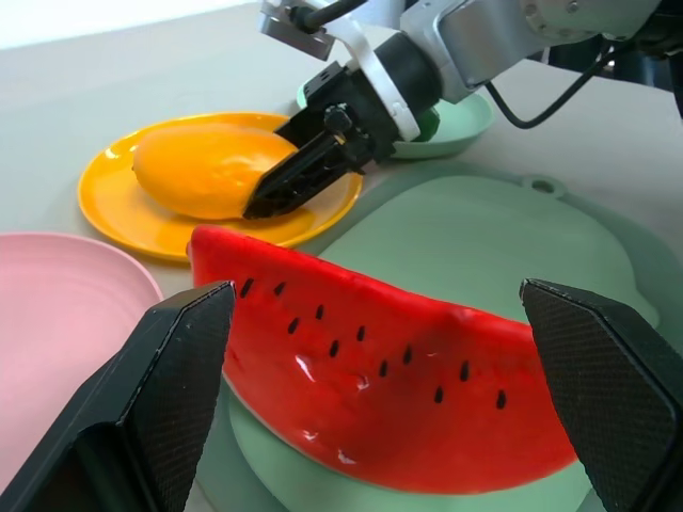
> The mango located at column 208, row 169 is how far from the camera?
About 26.3 cm from the camera.
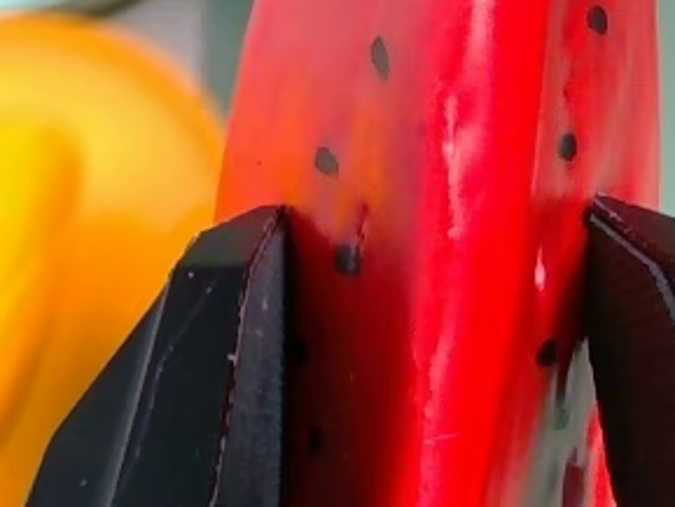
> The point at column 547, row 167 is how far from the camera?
About 8.2 cm from the camera.
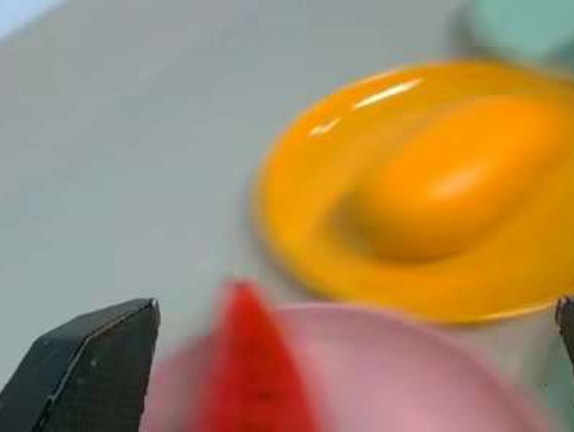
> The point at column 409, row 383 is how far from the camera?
About 23.4 cm from the camera.
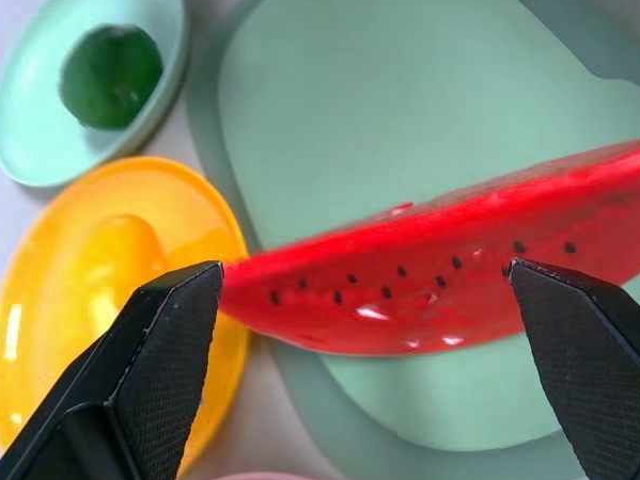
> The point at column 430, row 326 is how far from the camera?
About 15.5 cm from the camera.
